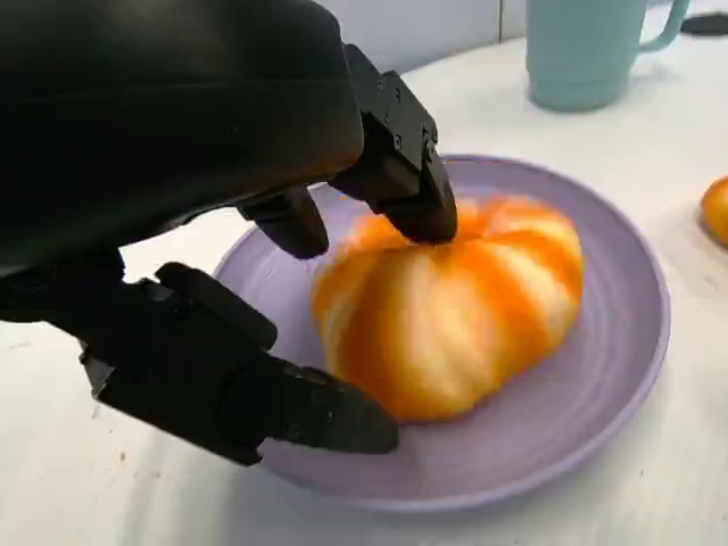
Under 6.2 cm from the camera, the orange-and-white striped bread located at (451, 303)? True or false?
False
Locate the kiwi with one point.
Can't see any kiwi
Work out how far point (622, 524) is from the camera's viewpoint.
Approximately 14.1 cm
